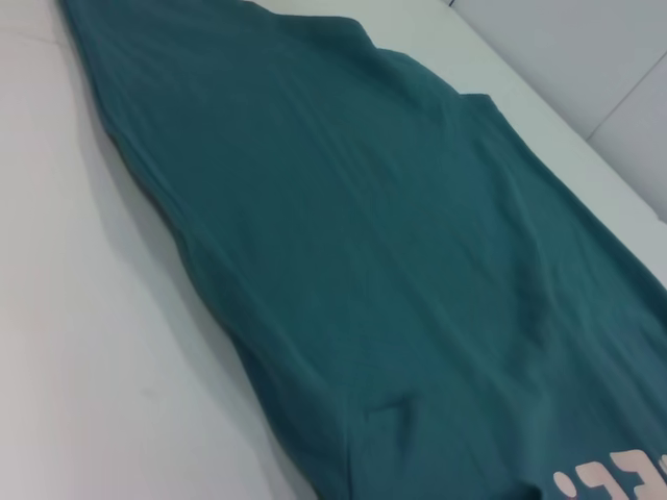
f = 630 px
Query: Is the spot at pixel (430, 264) more than 63 cm from where the picture was taken? (yes/no)
Result: no
Query: Estimate how far from the lens the spot at pixel (589, 98) is. Tell me briefly.
Result: Somewhere near 101.8 cm.
Query: I'm trying to figure out if the spot at pixel (31, 67) or the spot at pixel (596, 32) is closer to the camera. Which? Answer in a sentence.
Result: The spot at pixel (31, 67) is nearer the lens.
Query: Is it the spot at pixel (85, 143) or the spot at pixel (569, 60) that's farther from the camera? Answer in a sentence.
Result: The spot at pixel (569, 60) is deeper.
Query: Find the real distance, not the image one, between the spot at pixel (430, 264) and the spot at pixel (589, 98). Tell me briefly.
Result: Approximately 75.4 cm.
Query: depth from camera for the spot at pixel (446, 244)
Tell me briefly.
Result: Estimated at 43.5 cm.
